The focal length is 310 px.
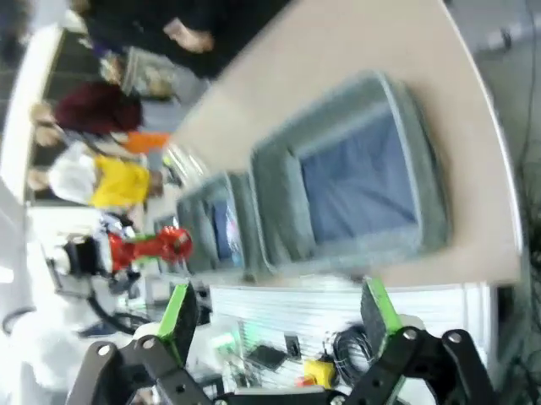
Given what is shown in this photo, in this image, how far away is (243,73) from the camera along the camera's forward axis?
722 mm

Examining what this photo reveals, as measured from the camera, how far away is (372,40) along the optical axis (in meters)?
0.41

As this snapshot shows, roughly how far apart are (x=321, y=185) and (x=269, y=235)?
123 millimetres

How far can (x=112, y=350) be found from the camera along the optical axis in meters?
0.09

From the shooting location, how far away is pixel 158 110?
85.21 inches

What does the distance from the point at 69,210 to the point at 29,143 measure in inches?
62.61

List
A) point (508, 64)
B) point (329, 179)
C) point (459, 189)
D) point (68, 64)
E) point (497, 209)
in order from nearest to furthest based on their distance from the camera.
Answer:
point (497, 209) → point (459, 189) → point (329, 179) → point (508, 64) → point (68, 64)

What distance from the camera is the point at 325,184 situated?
0.50 m

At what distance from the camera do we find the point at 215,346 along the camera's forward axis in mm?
1015

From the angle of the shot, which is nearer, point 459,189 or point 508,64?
point 459,189

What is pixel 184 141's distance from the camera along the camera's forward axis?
1.06 meters

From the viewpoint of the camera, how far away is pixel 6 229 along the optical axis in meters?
3.39

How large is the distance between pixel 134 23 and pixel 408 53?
0.70m

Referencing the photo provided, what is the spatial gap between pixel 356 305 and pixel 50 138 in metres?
2.88

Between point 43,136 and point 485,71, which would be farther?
point 43,136

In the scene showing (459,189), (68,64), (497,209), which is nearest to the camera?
(497,209)

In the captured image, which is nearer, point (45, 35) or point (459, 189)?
point (459, 189)

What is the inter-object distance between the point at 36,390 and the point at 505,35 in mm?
6178

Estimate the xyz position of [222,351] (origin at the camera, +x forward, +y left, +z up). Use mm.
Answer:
(1016, 175, -514)

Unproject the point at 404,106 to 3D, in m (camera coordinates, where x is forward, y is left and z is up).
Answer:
(0.305, -0.149, 0.115)

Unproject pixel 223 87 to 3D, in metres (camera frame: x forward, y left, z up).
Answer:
(0.809, 0.134, 0.346)

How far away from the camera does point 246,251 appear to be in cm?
57.3

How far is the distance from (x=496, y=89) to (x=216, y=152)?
1.13 meters
